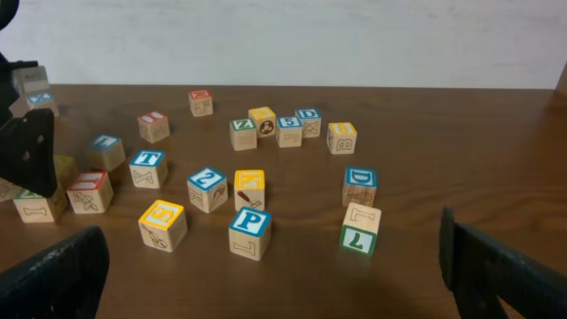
Question: If y coordinates were measured upward from the bottom edge of the photo, which of the patterned cube at column 206, row 183 or the yellow-faced cube at column 340, row 135 would have the larger y?
Answer: The yellow-faced cube.

Question: If the photo were rotated 90 degrees clockwise, which would be further right: the patterned cube at column 206, row 183 or the yellow-faced cube at column 340, row 135?
Answer: The yellow-faced cube.

Question: To move the view from the yellow-faced cube at column 340, row 135 over to the patterned cube at column 206, row 183, should the camera pan right or left?
Answer: Left.

